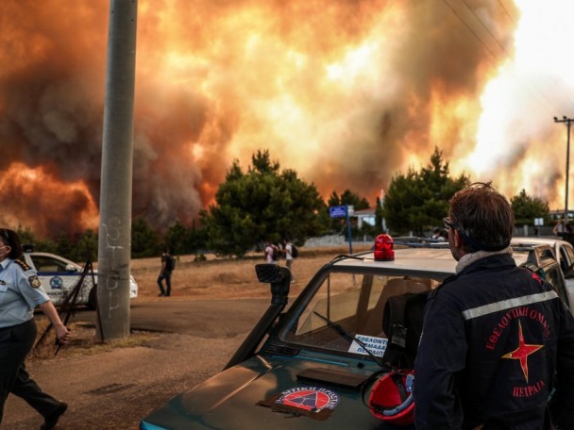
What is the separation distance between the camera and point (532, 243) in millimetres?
6028

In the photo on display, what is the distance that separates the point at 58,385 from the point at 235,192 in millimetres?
37586

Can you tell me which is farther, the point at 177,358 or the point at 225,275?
the point at 225,275

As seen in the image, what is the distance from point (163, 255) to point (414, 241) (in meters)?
15.8

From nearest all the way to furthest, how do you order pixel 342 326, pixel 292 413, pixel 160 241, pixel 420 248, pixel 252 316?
pixel 292 413 → pixel 342 326 → pixel 420 248 → pixel 252 316 → pixel 160 241

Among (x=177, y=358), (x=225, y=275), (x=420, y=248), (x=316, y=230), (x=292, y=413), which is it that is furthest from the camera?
(x=316, y=230)

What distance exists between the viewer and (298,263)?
117 ft

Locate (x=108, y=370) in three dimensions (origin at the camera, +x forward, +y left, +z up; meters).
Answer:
(7.46, 2.24, -1.96)

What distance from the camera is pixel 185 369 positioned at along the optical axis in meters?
7.45

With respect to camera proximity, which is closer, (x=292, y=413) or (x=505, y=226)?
(x=505, y=226)

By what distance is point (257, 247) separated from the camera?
4461 cm

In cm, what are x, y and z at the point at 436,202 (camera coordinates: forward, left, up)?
(4626, -1230, 104)

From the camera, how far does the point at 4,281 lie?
459 cm

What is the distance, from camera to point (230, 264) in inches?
1488

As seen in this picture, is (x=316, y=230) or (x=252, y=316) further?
(x=316, y=230)

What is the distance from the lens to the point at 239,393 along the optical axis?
2972 millimetres

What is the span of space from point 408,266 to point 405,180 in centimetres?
4624

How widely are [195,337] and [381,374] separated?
7398 millimetres

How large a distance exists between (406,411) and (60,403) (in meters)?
3.80

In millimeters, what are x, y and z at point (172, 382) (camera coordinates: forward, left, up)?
(6768, 1314, -1936)

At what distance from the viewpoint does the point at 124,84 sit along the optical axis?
9.37m

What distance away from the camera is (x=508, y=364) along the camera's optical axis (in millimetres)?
1890

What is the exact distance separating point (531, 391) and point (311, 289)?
2124mm
